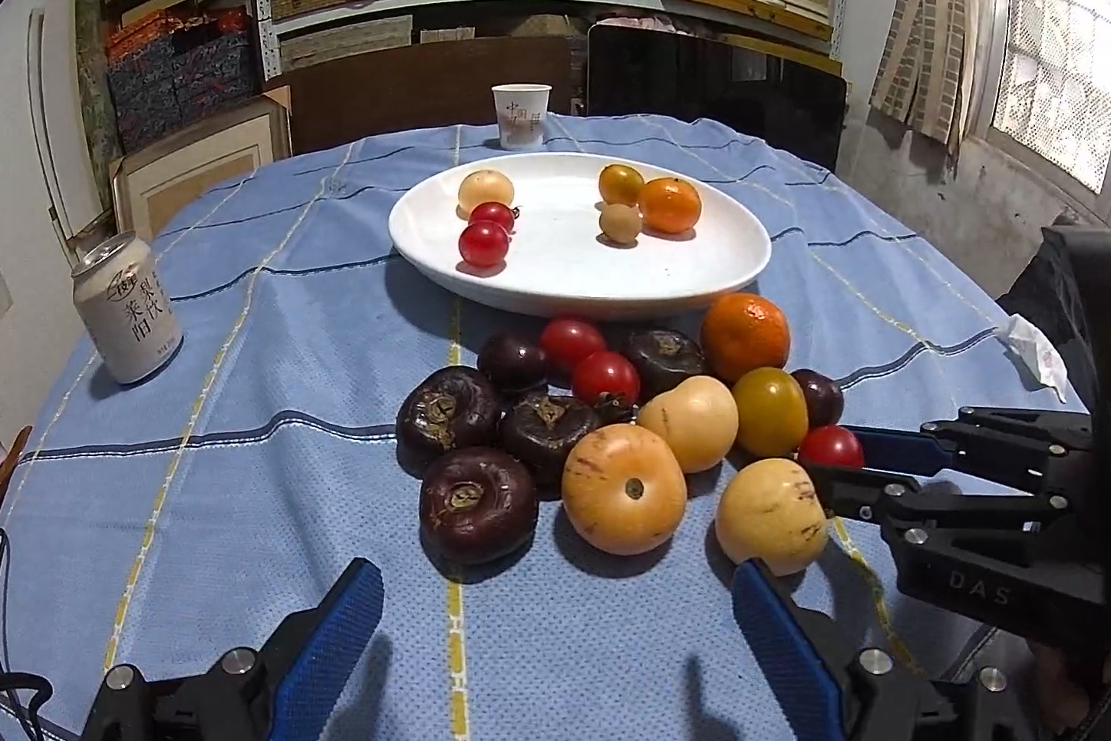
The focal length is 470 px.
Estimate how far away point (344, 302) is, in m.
0.268
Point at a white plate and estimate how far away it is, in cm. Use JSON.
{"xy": [556, 272], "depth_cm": 27.7}
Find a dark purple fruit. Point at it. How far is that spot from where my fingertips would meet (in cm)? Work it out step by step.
Where the fingertips would meet: pixel (555, 560), depth: about 13.1 cm
Dark purple fruit: pixel (476, 498), depth: about 15.5 cm
Forward = object depth - fingertip depth = 15.5 - 13.1 = 2.4 cm
Right of the fingertips: about -2.7 cm
Down from the fingertips: about -1.4 cm
Distance = sqrt(forward^2 + right^2 + down^2) = sqrt(2.4^2 + (-2.7)^2 + (-1.4)^2) = 3.9 cm
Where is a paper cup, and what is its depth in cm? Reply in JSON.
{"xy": [518, 103], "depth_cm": 45.5}
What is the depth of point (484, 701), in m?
0.125
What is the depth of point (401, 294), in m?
0.274
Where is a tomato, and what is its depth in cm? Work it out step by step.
Position in the image: (569, 342)
Edge pixels: (547, 355), (592, 325)
Apparent size = sqrt((592 - 547)^2 + (355 - 325)^2) = 54 px
Actual size: about 2.5 cm
Depth = focal length * actual size / apparent size = 470 * 2.5 / 54 = 21.8 cm
